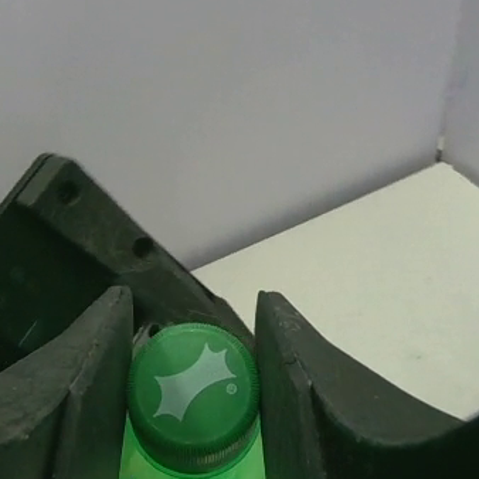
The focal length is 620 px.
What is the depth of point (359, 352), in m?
0.789
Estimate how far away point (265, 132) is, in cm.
84.8
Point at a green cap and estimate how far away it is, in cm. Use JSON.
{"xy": [194, 380], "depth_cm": 12.6}
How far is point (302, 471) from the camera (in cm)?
7.8
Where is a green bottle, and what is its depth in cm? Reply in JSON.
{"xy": [199, 469], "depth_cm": 12.8}
